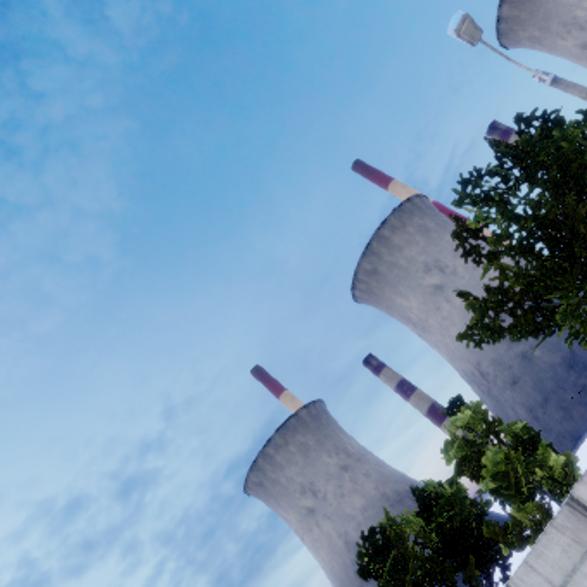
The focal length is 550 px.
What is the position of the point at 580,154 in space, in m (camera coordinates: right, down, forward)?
(8.78, -4.29, 15.92)

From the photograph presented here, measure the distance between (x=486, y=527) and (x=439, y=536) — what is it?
4.64m

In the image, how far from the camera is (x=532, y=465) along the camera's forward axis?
1878cm

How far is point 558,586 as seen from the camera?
13704 millimetres

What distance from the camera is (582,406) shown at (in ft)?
245

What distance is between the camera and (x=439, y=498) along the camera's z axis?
21892 millimetres

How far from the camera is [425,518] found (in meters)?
21.6

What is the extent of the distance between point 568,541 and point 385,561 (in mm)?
9393

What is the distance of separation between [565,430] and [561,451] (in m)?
3.17

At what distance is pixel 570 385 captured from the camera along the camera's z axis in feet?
251

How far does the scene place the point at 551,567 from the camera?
541 inches

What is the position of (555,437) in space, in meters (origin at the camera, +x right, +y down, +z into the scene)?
(37.02, 19.53, 78.58)

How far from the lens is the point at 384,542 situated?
71.6 feet

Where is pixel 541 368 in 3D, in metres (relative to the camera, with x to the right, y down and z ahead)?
(36.25, 10.27, 80.10)

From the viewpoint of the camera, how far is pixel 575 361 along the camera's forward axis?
76.7 meters
